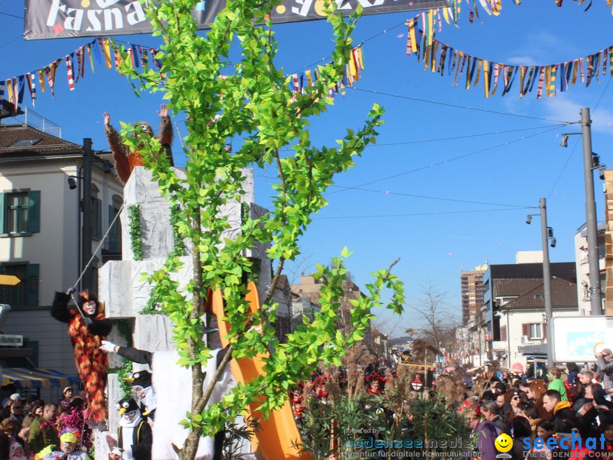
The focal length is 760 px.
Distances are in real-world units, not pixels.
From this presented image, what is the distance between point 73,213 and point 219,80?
88.9 feet

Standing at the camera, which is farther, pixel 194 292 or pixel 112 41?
pixel 112 41

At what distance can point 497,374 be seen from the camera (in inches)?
805

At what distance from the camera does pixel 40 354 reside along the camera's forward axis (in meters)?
29.7

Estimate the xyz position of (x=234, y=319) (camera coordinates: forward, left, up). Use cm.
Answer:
(441, 42, -52)

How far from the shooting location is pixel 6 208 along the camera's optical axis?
99.3ft

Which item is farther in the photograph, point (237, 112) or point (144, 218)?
point (144, 218)

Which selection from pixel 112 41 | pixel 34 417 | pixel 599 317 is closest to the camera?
pixel 112 41

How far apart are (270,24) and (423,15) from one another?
4.08 meters

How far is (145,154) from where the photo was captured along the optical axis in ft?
15.2

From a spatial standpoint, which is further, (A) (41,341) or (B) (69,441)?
(A) (41,341)

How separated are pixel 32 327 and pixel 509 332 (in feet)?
166

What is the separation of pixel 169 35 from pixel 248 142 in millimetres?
806

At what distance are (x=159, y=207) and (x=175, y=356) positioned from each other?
2.34 meters

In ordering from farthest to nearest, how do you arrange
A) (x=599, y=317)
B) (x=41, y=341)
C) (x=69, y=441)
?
(x=41, y=341)
(x=599, y=317)
(x=69, y=441)

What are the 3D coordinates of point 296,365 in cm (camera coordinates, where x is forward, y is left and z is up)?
(439, 6, -78)

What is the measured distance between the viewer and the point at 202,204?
14.8 ft

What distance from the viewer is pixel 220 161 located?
15.0 ft

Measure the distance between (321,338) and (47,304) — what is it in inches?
1080

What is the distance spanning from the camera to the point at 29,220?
98.7 ft

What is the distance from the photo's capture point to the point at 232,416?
434 centimetres

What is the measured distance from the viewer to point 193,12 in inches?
236

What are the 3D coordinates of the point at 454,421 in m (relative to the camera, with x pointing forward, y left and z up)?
(6.25, -1.21, -1.57)
